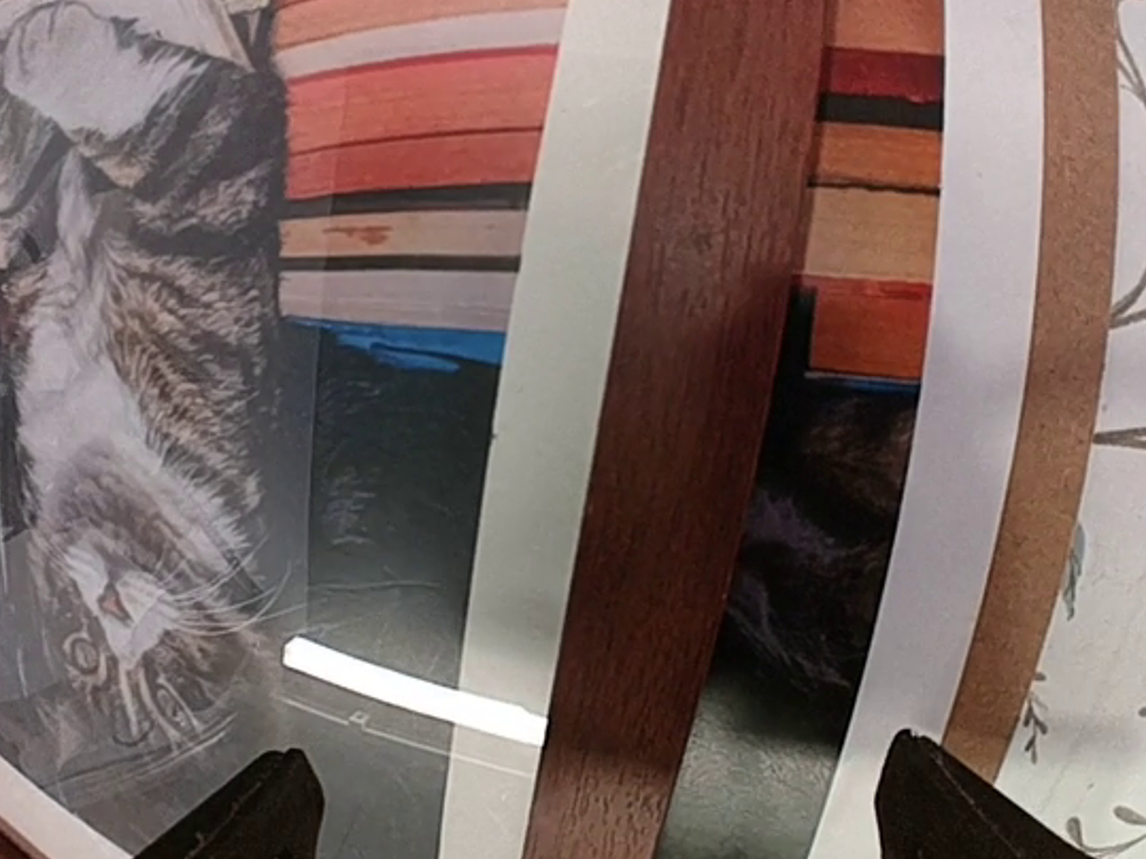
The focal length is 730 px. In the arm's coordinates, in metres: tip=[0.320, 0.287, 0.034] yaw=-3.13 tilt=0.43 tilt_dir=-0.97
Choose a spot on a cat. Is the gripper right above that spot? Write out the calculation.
Cat: pixel (130, 149)
Spot straight below the gripper: (628, 720)
Error right in the image ≈ -0.108 m
Error up in the image ≈ 0.112 m
Image right, in the arm's axes = (cos(yaw), sin(yaw)) = (cos(-3.13), sin(-3.13)) = (-1.000, -0.012)
Image up, in the arm's axes = (-sin(yaw), cos(yaw)) = (0.012, -1.000)
Move = error right × image right + error up × image up = -0.108 × (-1.000, -0.012) + 0.112 × (0.012, -1.000) = (0.109, -0.111) m
New position = tip + move = (0.320, 0.287) + (0.109, -0.111) = (0.429, 0.176) m
Distance to move = √(0.109² + (-0.111)²) = 0.156 m
Lined up (within 0.02 m)? 0.156 ≥ 0.02, so no
